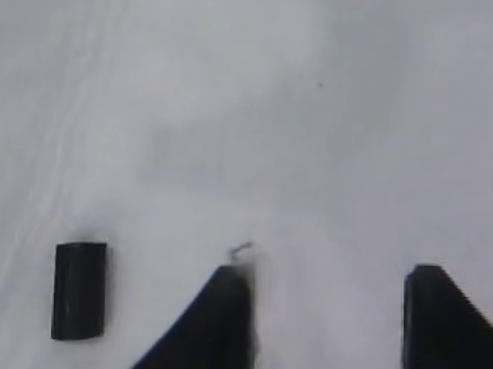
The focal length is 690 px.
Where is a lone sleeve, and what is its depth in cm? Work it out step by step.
Position in the image: (81, 290)
Opposite edges: (77, 339), (83, 242)
Size in the image = √((83 - 77)² + (339 - 242)²) = 97 px
Actual size ≈ 3.4 cm
Distance = focal length · actual size / size in the image = 690 · 3.4 / 97 = 24.2 cm
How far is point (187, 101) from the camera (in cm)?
28.0
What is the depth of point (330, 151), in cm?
30.3
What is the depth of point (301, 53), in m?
0.30
